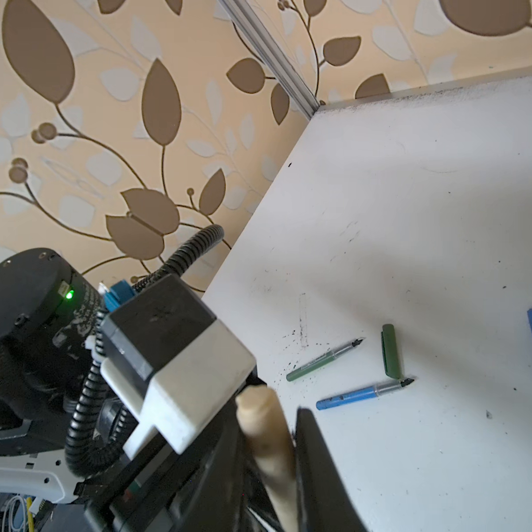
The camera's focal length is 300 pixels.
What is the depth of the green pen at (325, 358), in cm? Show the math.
True size: about 12.2 cm
Edges: (287, 379), (364, 337)
Size in the image = sqrt((364 - 287)^2 + (379 - 337)^2) = 88 px
Depth = focal length * true size / size in the image = 300 * 12.2 / 88 = 41.6 cm
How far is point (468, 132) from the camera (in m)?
0.413
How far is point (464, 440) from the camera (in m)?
0.267
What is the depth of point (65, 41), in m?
0.526
